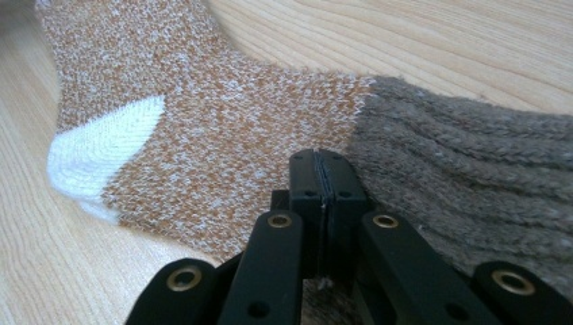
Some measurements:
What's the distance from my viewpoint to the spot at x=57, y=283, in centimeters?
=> 12 cm
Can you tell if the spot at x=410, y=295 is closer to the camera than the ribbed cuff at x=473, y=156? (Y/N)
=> Y
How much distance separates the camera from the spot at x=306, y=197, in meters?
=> 0.08 m
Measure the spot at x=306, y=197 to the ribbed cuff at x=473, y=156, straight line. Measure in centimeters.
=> 7 cm
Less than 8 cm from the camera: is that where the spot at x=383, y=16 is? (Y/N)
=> N
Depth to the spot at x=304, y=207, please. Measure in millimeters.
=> 77 mm
